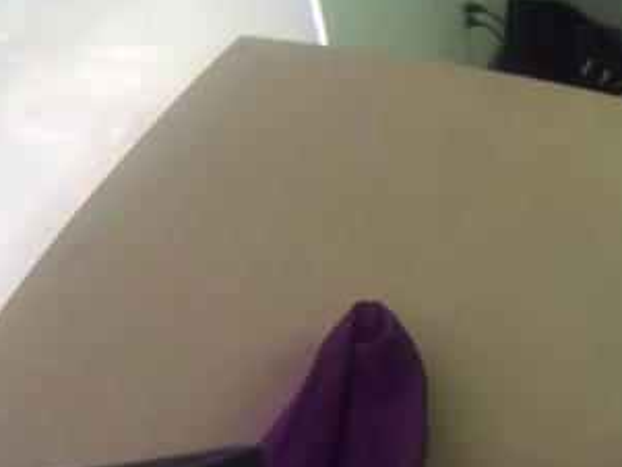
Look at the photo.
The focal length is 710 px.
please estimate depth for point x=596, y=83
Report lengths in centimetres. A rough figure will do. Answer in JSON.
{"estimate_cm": 177}
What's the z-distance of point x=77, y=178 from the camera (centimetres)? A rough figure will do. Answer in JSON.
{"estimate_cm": 78}
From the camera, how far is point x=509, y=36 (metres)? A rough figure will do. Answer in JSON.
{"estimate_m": 1.83}
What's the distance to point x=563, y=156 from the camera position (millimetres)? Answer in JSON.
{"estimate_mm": 538}
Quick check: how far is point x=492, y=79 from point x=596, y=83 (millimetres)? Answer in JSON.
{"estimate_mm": 1319}
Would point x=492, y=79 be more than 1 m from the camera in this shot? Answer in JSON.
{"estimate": false}
